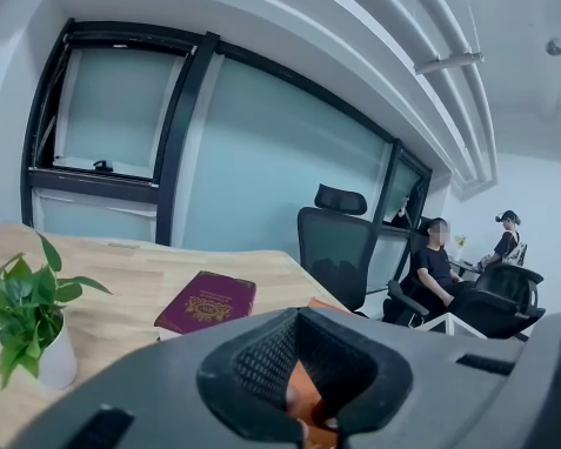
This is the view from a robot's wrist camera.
Is the spot at (375, 168) in excess of 200cm from the lens?
Answer: no
Identify the one closer to the camera: the spot at (358, 61) or the spot at (302, 205).
Answer: the spot at (358, 61)
The spot at (137, 288) to the spot at (455, 241), how far in centimetres?
Answer: 320.2cm
